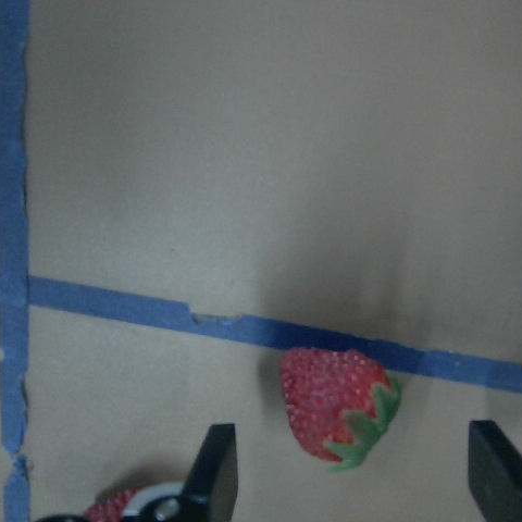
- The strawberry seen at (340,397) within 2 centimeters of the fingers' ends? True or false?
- false
